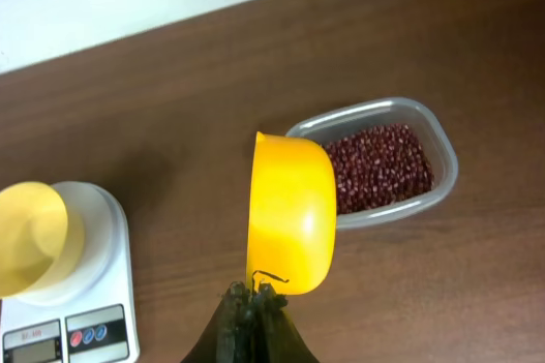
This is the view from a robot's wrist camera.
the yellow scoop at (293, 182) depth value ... 10.3 cm
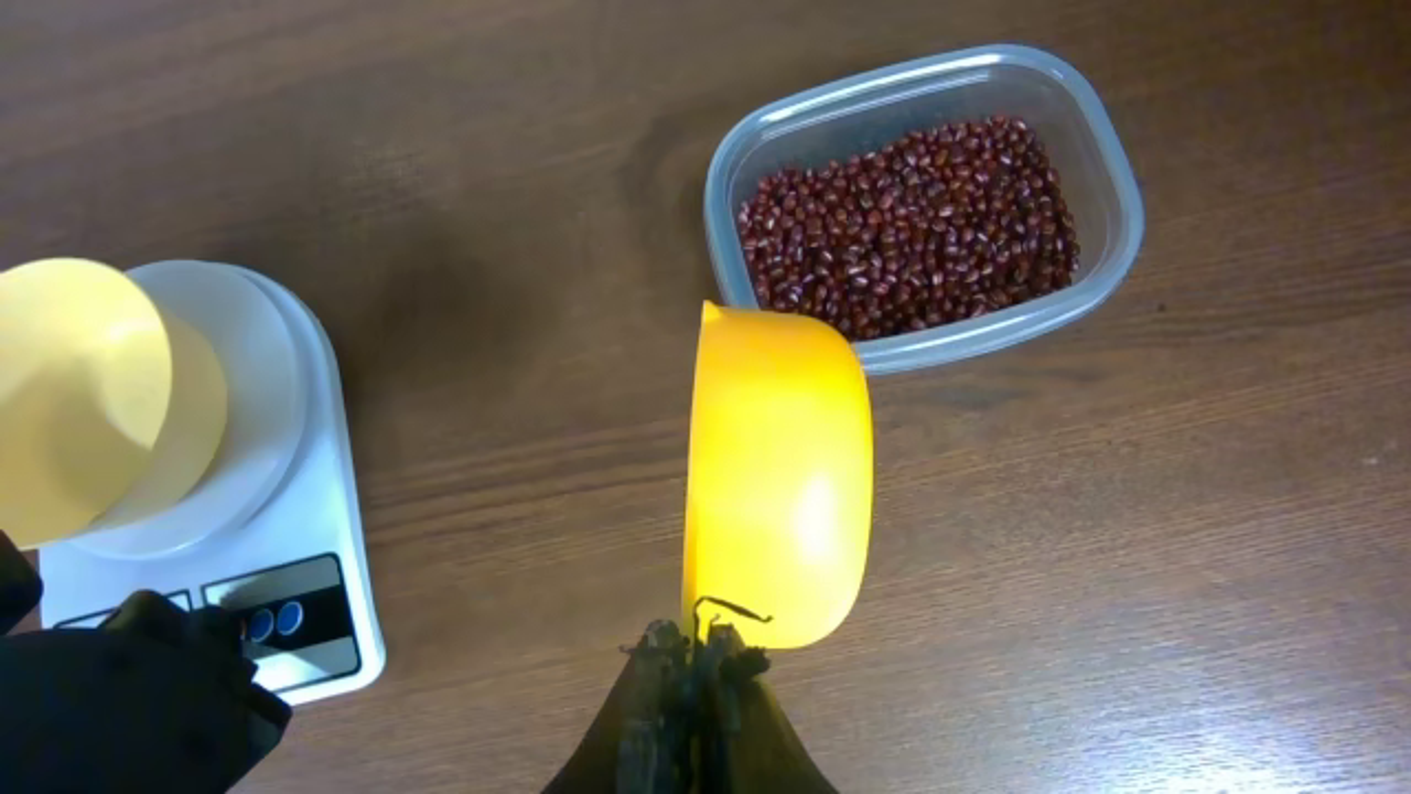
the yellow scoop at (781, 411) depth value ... 10.0 cm
